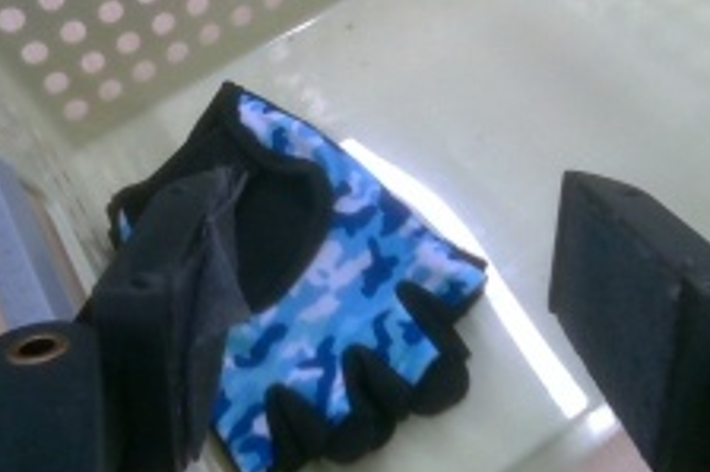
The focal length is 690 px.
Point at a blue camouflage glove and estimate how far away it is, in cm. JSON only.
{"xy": [350, 353], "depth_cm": 20.0}
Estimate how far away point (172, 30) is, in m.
0.265
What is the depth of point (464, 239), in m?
0.238
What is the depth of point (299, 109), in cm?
27.5
